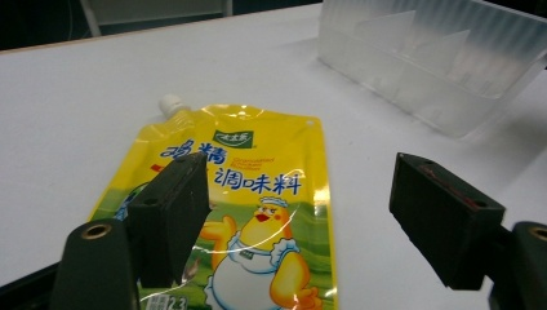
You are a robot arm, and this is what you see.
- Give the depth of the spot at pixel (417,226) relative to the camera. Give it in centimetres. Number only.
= 9.0
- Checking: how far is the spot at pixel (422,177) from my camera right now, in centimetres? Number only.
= 8.6
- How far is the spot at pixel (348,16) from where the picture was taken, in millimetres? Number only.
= 484
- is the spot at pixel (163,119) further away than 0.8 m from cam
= no
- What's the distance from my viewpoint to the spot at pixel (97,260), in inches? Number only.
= 2.2
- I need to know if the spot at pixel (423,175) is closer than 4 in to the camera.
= yes
